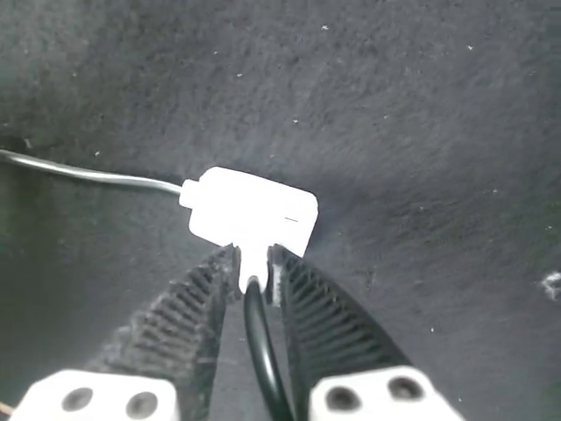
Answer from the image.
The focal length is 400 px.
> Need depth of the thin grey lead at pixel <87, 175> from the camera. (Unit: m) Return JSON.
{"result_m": 0.172}
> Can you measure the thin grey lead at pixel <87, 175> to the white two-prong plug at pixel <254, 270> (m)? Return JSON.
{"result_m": 0.090}
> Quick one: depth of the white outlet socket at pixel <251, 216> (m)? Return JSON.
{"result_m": 0.157}
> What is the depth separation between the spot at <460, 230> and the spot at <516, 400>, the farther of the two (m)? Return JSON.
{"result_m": 0.026}
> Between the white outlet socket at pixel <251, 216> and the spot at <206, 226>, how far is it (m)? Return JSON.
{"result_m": 0.020}
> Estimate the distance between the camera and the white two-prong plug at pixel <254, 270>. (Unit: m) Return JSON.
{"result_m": 0.134}
